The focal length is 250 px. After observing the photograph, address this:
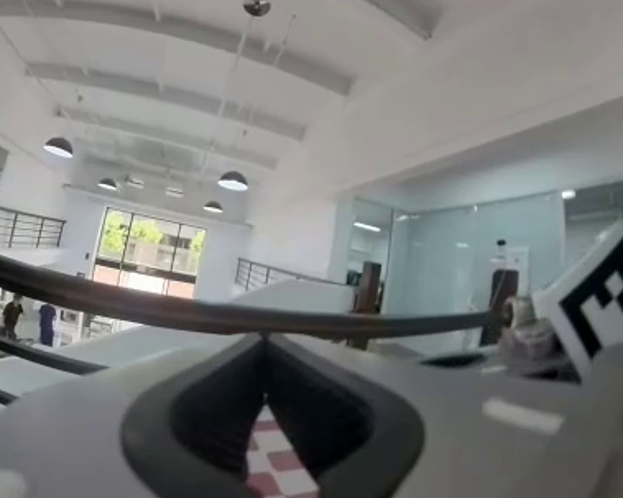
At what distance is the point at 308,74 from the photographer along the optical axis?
2866mm

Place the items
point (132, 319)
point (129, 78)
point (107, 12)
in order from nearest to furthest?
point (132, 319) → point (107, 12) → point (129, 78)

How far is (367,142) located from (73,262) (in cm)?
620.3

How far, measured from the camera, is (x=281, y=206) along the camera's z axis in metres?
4.938

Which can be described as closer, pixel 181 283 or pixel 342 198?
pixel 342 198

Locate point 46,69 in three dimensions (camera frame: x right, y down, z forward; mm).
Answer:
(-4090, -2762, 1870)

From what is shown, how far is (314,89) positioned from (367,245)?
2711 millimetres

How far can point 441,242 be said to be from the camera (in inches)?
154.14

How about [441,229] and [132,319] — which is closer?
[132,319]

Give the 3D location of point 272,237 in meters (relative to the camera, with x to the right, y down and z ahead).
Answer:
(-0.793, -0.227, 5.015)

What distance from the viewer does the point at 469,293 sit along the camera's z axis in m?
3.449

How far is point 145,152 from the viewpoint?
434.3cm

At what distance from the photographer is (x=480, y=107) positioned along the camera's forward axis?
172.3 cm

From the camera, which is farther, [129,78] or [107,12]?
[129,78]

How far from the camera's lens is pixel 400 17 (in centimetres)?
177.9

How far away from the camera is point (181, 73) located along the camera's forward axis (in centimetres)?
271.7

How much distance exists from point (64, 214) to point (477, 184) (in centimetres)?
776.3

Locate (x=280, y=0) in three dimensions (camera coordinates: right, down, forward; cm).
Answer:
(-19.1, -253.2, 179.5)

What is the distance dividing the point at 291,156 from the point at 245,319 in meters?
4.640

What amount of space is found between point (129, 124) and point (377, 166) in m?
4.571

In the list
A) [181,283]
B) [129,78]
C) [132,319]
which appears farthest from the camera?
[181,283]

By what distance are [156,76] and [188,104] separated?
675 millimetres

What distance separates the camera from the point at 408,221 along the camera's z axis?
4.441 m
